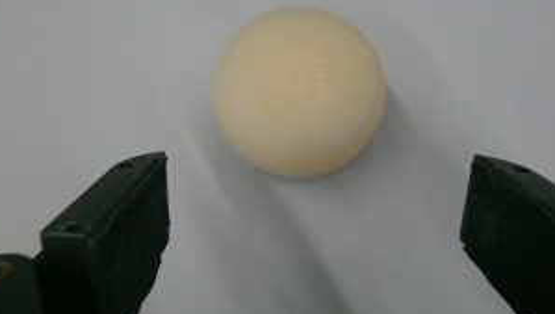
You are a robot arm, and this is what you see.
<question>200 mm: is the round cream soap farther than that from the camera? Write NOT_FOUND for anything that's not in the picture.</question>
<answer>no</answer>
